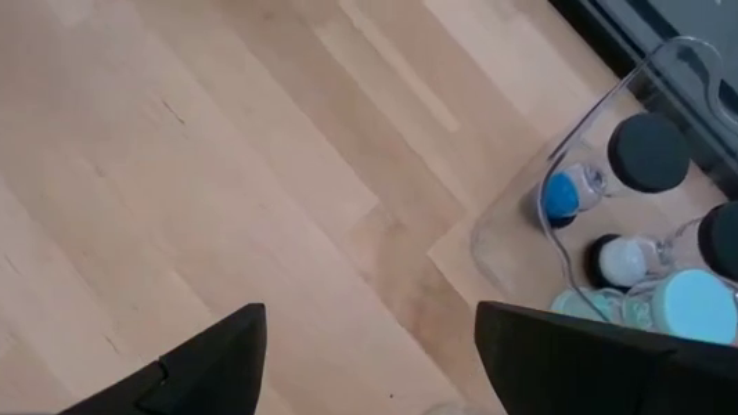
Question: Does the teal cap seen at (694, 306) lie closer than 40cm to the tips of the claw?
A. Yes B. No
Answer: A

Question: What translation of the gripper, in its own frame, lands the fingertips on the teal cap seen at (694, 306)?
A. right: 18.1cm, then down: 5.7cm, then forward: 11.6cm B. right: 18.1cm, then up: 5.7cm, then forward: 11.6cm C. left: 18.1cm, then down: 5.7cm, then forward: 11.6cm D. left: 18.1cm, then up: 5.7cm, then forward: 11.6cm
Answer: A

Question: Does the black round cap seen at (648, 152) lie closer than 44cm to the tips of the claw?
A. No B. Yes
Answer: B

